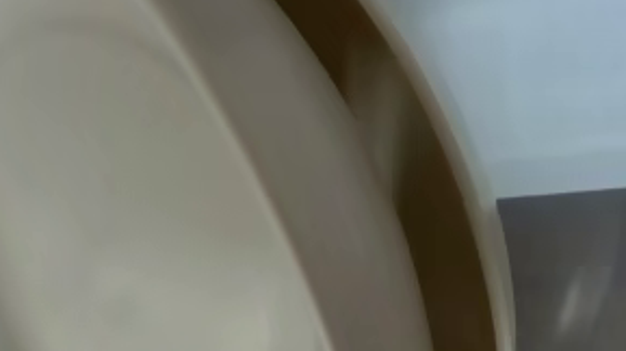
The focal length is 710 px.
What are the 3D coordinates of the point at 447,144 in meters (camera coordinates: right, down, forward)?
(0.031, -0.007, 0.161)

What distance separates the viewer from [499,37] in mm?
151

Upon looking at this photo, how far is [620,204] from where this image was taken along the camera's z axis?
0.477ft

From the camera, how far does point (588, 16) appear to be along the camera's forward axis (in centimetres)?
14.1

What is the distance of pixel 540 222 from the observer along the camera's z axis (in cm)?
15.5

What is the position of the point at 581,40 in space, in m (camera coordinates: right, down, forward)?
(0.056, -0.028, 0.142)

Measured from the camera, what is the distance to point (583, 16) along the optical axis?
0.141 m

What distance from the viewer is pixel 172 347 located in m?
0.156

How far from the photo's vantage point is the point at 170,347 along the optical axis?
0.156 m

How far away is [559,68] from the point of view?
146 millimetres

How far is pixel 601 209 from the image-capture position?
148 mm
